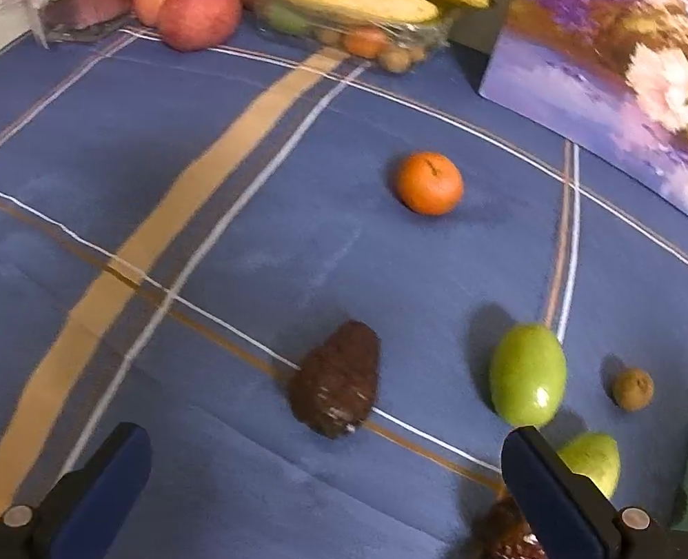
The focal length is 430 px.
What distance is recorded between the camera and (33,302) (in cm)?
19.1

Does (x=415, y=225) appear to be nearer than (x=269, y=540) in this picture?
No

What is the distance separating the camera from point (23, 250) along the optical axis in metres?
0.207

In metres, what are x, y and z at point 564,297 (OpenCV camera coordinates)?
(0.136, 0.010, 0.237)

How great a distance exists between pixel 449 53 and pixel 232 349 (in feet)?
1.184

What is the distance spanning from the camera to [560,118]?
322 mm

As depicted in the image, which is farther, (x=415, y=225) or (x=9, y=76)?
(x=9, y=76)

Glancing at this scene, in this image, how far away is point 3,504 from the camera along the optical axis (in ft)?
0.442

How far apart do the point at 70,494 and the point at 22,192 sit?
26.0 centimetres

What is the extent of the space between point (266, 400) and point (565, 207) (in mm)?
244

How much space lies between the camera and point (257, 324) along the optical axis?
8.04 inches

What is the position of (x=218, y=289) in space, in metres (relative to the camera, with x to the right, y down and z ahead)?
(-0.064, 0.005, 0.211)

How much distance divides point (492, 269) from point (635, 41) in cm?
24.7

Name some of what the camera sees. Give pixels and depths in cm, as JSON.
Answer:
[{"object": "blue plaid tabletop", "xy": [54, 203], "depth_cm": 22.7}]

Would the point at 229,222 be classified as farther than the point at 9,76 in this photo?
No

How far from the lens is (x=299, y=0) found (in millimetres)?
302

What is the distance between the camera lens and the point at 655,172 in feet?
1.004

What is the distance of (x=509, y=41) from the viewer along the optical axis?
0.298 meters
